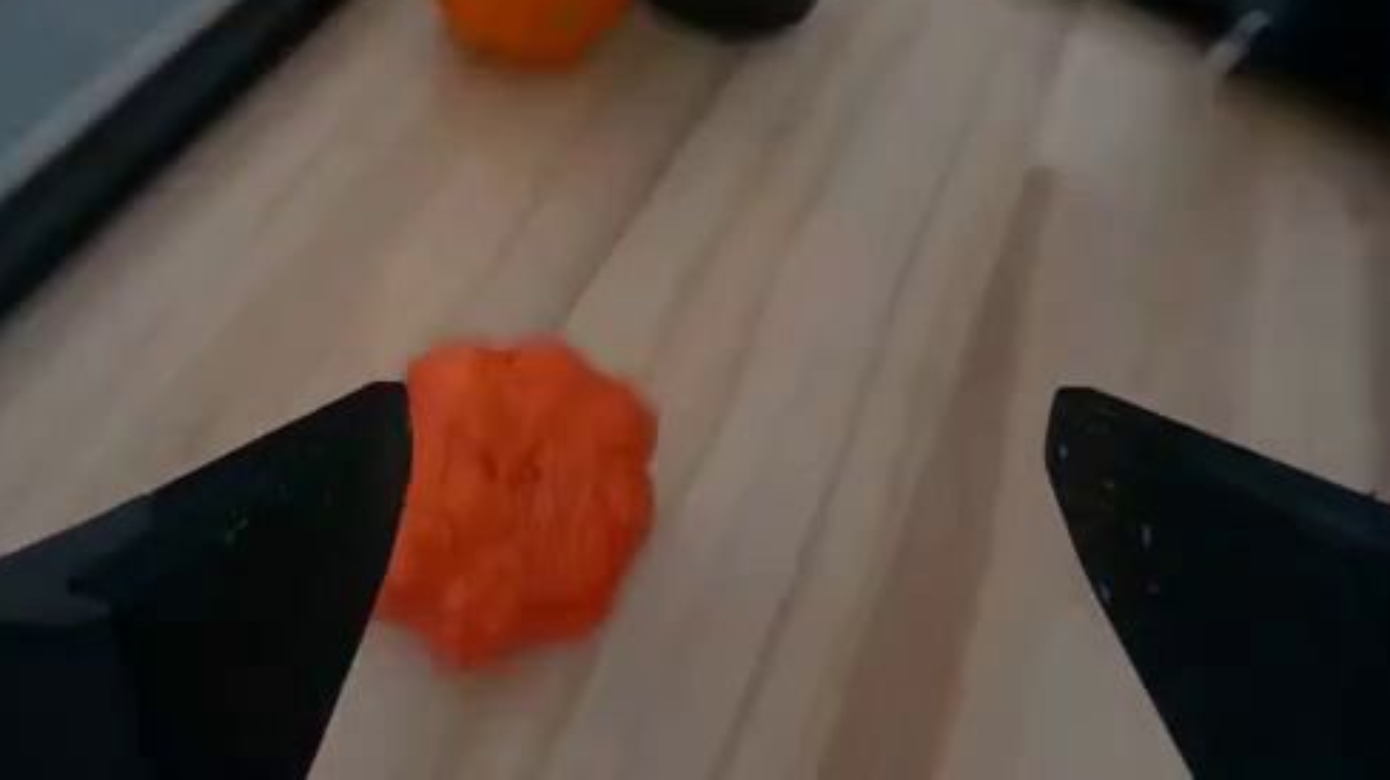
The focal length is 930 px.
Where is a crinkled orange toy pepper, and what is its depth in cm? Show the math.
Position in the image: (534, 434)
Opposite edges: (502, 655), (543, 342)
Apparent span = √((543 - 502)² + (655 - 342)²) = 316 px
True span ≈ 6.9 cm
Distance from the camera = focal length × true span / apparent span = 930 × 6.9 / 316 = 20.3 cm
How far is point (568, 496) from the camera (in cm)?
20.1
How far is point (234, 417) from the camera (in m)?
0.253
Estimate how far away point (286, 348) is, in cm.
26.6
